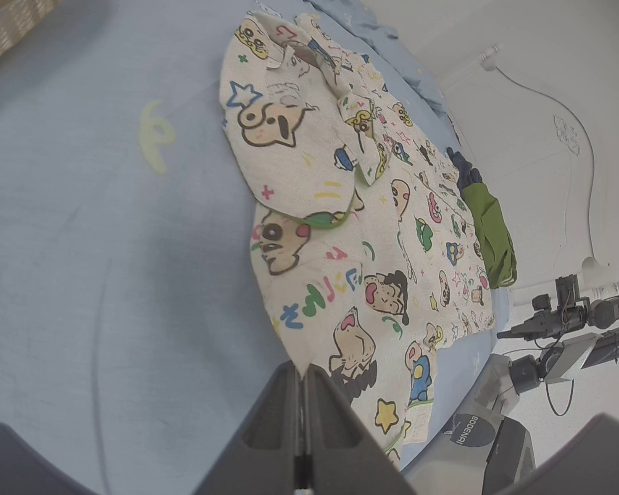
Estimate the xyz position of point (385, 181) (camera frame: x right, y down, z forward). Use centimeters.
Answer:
(8.1, -6.9, 21.9)

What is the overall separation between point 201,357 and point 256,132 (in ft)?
0.402

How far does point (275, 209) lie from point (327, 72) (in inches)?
7.86

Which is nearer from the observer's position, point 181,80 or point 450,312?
point 181,80

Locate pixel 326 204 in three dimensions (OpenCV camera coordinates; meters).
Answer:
(0.010, -0.025, 0.124)

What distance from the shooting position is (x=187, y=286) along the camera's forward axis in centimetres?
9.5

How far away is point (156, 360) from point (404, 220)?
0.254 m

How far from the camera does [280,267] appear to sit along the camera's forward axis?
108 mm

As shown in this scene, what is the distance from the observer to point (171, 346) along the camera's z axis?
3.26 inches

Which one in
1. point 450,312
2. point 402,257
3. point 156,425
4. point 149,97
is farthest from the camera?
point 450,312

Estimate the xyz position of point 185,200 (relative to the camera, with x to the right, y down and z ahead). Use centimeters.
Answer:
(-6.5, -2.5, 10.4)

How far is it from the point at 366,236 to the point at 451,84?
62.54 inches

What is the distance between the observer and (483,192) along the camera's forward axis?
19.52 inches

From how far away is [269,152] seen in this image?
11.4cm

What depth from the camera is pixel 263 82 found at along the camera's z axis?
134 mm

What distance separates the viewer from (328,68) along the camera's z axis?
0.200 meters

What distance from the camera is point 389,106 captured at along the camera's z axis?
1.168ft

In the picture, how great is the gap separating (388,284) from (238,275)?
126 mm

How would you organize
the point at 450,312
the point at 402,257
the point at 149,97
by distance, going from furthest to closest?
1. the point at 450,312
2. the point at 402,257
3. the point at 149,97

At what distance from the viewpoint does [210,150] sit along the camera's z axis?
120 millimetres

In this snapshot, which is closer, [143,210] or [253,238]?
[143,210]

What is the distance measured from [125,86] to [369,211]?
20.8 centimetres

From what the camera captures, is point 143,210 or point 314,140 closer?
point 143,210
